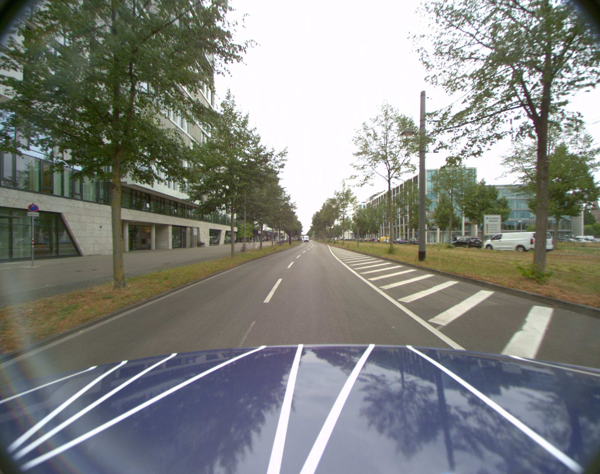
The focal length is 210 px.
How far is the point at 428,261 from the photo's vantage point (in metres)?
12.2

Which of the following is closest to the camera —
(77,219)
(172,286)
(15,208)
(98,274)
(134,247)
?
(172,286)

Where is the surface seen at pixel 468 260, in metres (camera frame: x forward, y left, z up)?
(12.70, -10.11, -1.29)

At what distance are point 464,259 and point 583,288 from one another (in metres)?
7.58

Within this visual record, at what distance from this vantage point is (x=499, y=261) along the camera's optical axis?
40.1 ft

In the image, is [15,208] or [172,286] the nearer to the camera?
[172,286]

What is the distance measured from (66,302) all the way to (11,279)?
740 cm

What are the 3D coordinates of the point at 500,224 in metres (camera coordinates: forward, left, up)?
(30.36, -28.71, 2.12)

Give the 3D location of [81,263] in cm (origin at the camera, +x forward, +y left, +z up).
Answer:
(1422, 1483, -161)

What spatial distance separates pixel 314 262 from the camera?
45.4 ft

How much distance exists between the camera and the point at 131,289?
6.62 meters

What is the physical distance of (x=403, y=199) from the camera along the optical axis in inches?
1388

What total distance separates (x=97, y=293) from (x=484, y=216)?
1594 inches

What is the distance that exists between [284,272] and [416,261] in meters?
6.98

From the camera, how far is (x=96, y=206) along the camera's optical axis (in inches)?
733

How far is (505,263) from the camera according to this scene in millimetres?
10936

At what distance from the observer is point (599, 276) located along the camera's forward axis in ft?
24.4

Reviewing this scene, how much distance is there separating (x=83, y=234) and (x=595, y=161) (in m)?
39.2

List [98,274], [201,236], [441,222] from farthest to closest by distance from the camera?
[441,222] → [201,236] → [98,274]

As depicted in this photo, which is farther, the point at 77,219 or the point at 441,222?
the point at 441,222

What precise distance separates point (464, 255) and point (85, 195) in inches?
1243

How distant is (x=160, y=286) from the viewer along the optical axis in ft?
23.0

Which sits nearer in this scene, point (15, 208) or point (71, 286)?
point (71, 286)
